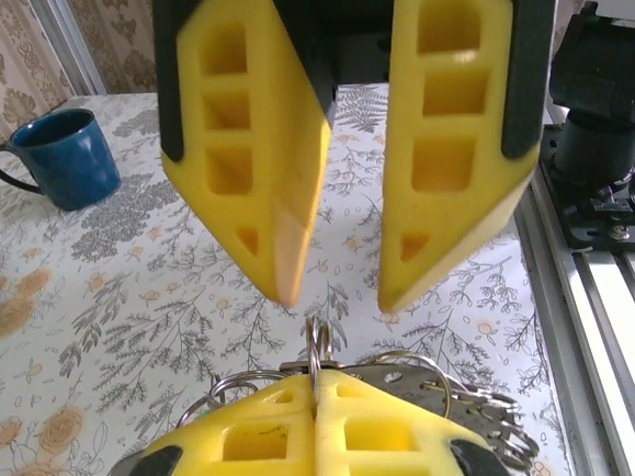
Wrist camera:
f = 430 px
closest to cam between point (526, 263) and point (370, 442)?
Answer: point (370, 442)
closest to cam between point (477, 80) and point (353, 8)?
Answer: point (477, 80)
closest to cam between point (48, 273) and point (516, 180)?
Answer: point (516, 180)
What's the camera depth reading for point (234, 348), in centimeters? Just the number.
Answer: 31.5
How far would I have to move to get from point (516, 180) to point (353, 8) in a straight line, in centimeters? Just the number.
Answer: 6.8
